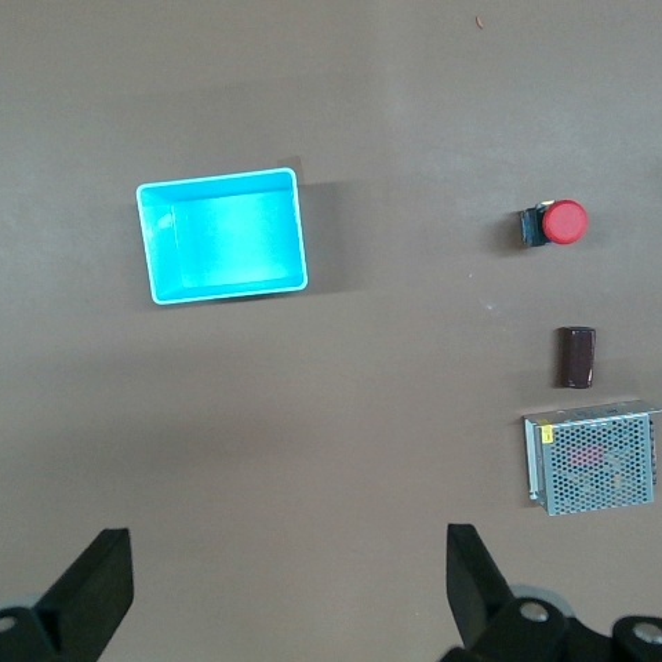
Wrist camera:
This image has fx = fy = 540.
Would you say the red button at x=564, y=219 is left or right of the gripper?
Right
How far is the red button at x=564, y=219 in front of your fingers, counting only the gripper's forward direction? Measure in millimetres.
Approx. 318 millimetres
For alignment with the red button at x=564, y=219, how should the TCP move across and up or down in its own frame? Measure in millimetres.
220 millimetres right, then 138 millimetres up
